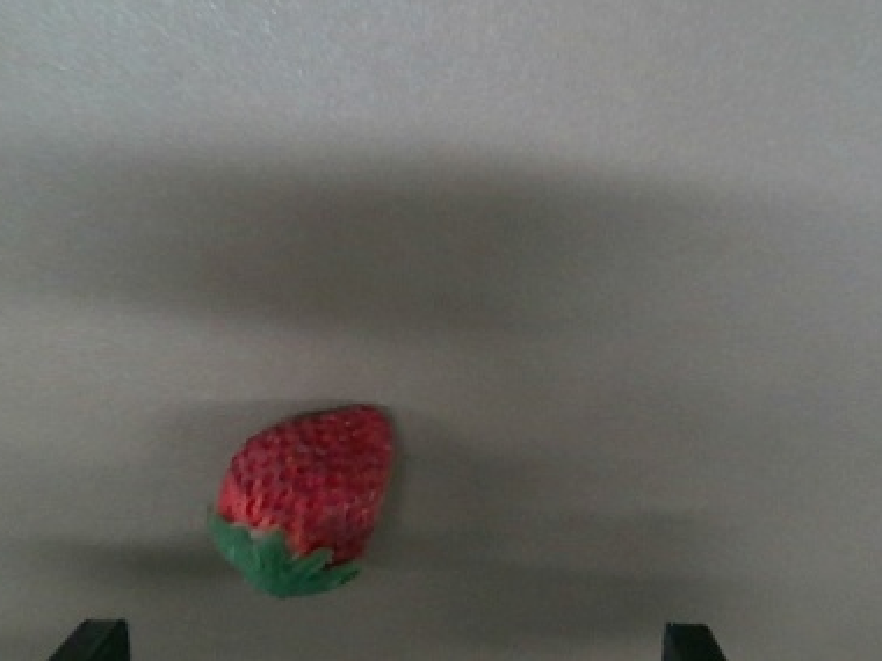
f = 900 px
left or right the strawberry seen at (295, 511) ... Left.
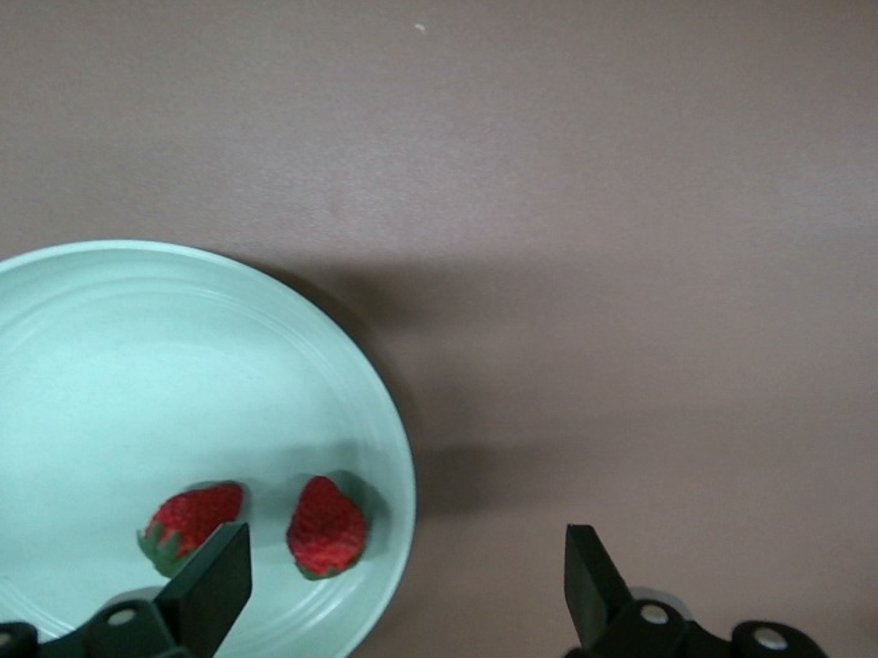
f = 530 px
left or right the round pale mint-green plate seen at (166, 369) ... Left.
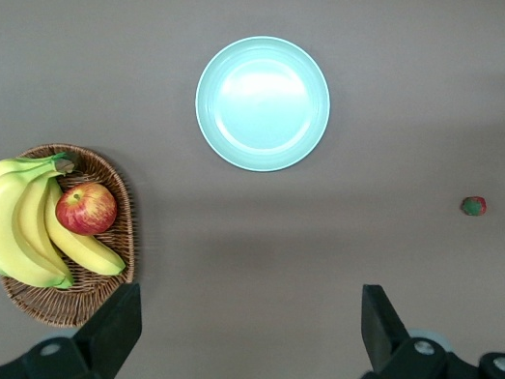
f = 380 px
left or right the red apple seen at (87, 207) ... Left.
